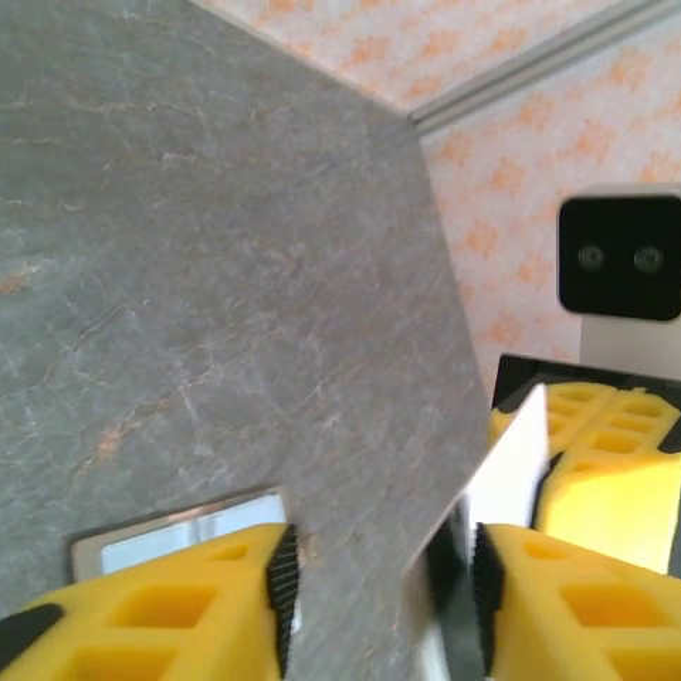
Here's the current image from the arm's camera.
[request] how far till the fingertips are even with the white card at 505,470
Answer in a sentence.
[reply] Moving straight along its axis, the tool tip reaches the level of the white card at 505,470 after 20 mm.
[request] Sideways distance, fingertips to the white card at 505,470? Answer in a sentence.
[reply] The side-to-side move that centers the gripper on the white card at 505,470 is 24 mm right.
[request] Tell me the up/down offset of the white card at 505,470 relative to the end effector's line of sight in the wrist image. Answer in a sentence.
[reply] In the wrist view, the vertical jog that puts the tool tip in line with the white card at 505,470 is 1 mm up.
